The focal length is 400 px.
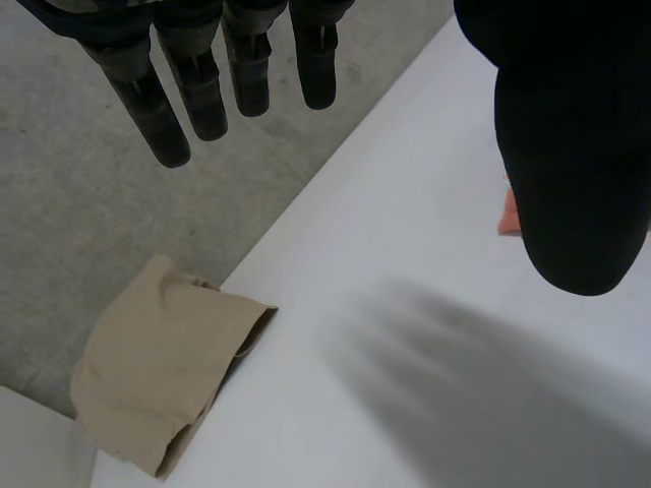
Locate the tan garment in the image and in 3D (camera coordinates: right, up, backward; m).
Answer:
(154,370), at (-0.187, -0.134, -0.430)

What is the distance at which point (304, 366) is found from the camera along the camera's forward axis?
0.35m

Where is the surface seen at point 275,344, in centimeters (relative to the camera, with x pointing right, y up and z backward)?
(-5.2, -9.9, -40.8)

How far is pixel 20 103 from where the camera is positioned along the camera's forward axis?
0.57 metres

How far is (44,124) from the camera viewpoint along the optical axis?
58.3 cm

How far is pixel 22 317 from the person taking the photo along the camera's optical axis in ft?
2.01

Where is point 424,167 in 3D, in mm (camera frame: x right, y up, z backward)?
(106, 87, -433)

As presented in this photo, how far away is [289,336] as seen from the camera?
0.40m

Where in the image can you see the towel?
(507, 211)

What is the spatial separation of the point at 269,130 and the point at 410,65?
1.045ft

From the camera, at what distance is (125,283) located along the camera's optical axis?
659 millimetres

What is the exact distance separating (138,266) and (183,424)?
348 mm

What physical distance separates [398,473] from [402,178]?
0.31 metres

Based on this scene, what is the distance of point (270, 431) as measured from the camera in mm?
324

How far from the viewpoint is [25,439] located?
22.02 inches

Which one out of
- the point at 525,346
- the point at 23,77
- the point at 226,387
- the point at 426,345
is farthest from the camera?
the point at 23,77

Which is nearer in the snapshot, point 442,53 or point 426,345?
point 426,345

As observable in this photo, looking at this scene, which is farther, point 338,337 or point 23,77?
point 23,77

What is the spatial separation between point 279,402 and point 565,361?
22.5 cm
